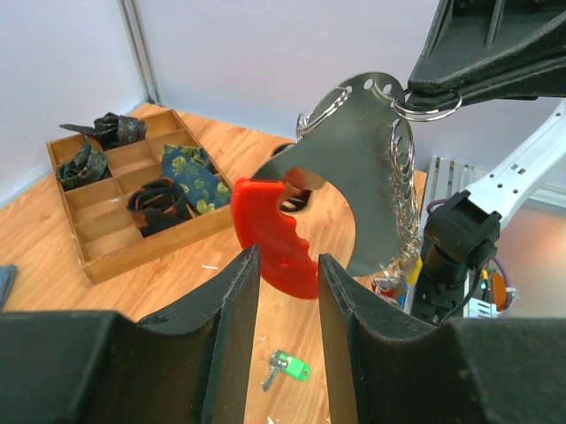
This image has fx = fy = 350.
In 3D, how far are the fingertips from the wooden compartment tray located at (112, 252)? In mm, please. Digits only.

436

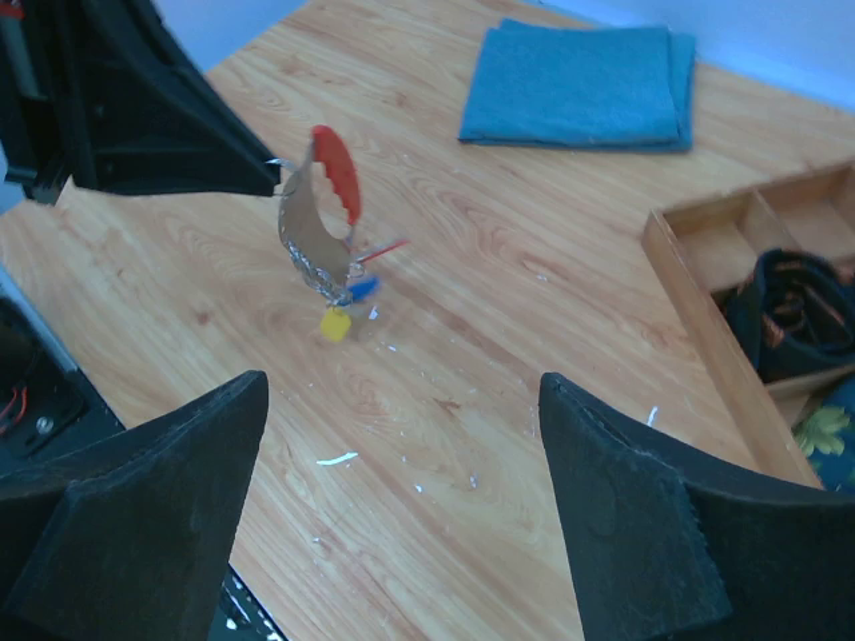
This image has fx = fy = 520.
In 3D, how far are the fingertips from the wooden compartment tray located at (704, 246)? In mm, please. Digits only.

420

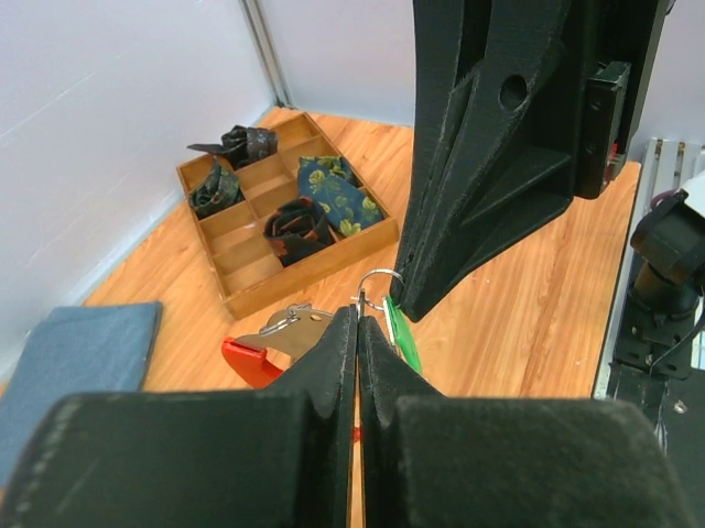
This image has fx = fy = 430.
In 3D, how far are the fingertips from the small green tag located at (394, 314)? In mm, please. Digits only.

17

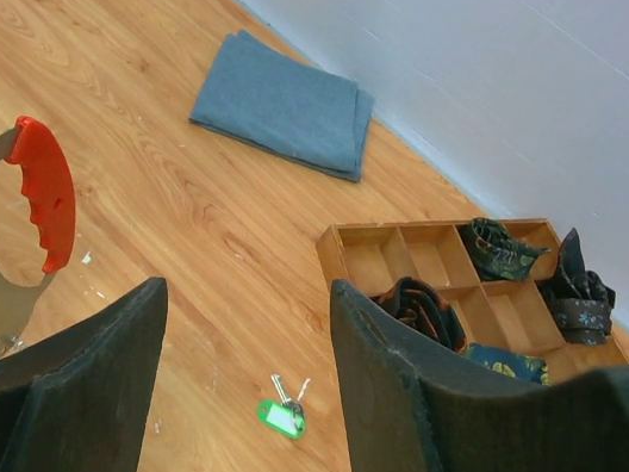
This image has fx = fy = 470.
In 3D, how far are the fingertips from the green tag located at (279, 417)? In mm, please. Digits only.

327

